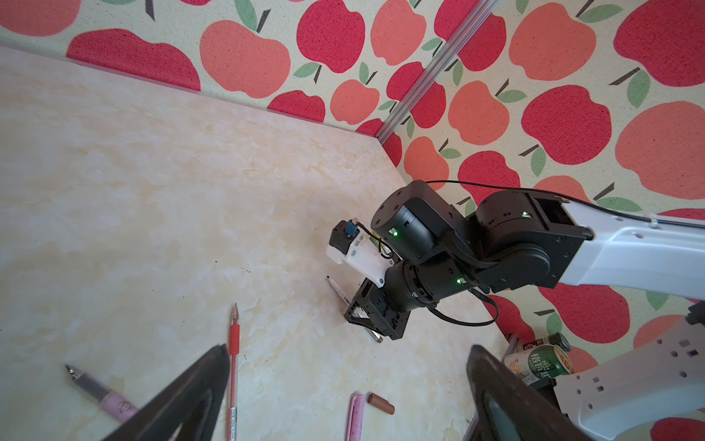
What two moves in the plane at right angles to the fingers would put the TCP in line with the brown cap at pixel (x=375, y=400)?
Depth aside, aligning with the brown cap at pixel (x=375, y=400) needs a move of 4.2 centimeters to the right and 27.8 centimeters down.
Would the red pen remain out ahead of the end effector after it moves 25 centimeters forward? Answer yes or no.
no
Where is the red pen left-right relative to the gripper fingers, and how far?
The off-center distance of the red pen from the gripper centerline is 12.7 centimeters to the left.
Distance from the jaw tips to the brown cap at pixel (x=375, y=400) along the approach axis?
The approach depth from the fingertips to the brown cap at pixel (x=375, y=400) is about 13.6 centimeters.
